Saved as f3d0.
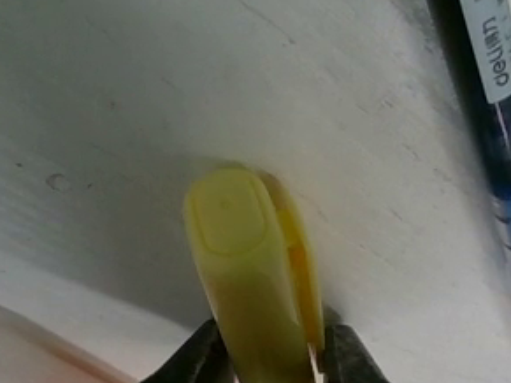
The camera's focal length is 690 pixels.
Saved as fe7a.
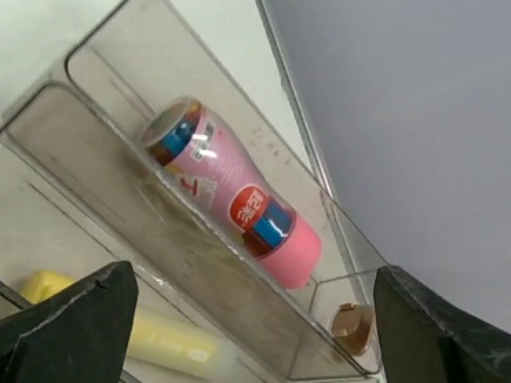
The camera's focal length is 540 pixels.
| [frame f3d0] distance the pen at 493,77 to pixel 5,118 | 7.2 centimeters |
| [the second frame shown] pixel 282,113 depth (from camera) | 41.6 centimeters |
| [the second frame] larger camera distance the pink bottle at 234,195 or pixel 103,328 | the pink bottle at 234,195 |
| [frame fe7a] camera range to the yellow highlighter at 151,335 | 26.3 centimeters |
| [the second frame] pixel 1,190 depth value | 24.1 centimeters |
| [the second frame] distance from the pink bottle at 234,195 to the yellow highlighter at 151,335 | 8.4 centimeters |
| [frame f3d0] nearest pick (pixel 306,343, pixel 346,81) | pixel 346,81 |
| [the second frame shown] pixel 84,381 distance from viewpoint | 11.2 centimeters |
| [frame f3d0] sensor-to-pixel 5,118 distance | 10.9 centimeters |
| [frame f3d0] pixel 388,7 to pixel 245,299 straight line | 4.9 centimeters |
